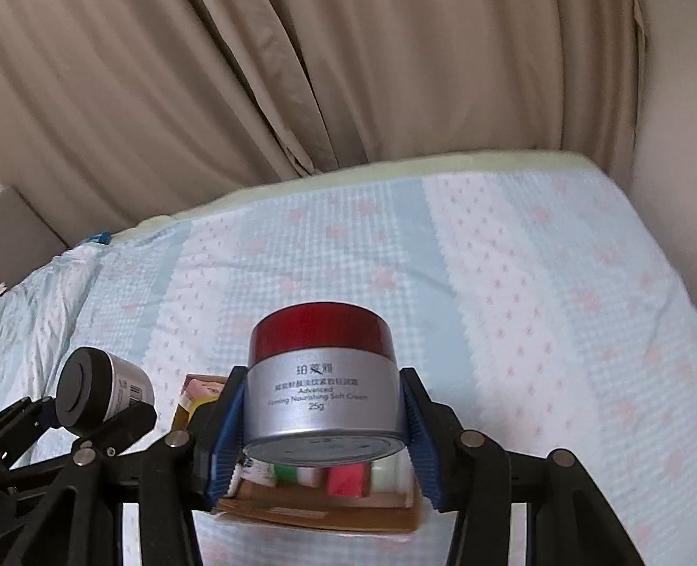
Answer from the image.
Would you say the red-lidded cream jar at (322, 381) sits under 200 mm away from the camera? True or false? Answer: true
If you stretched a string from the red-lidded cream jar at (322, 381) straight to the point at (464, 320), how long would it be? Use mm. Digits only. Answer: 419
Tell me: the point at (164, 453) or the point at (343, 216), which is nearer the camera? Answer: point at (164, 453)
Relative to the camera, is the point at (417, 209) farther off than the point at (180, 550)? True or false? Answer: true
what is distance of the point at (291, 239) to the camera
Use mm. Digits only. Answer: 653
Depth of the point at (464, 287) from the viewer? Use mm. Digits only. Answer: 499
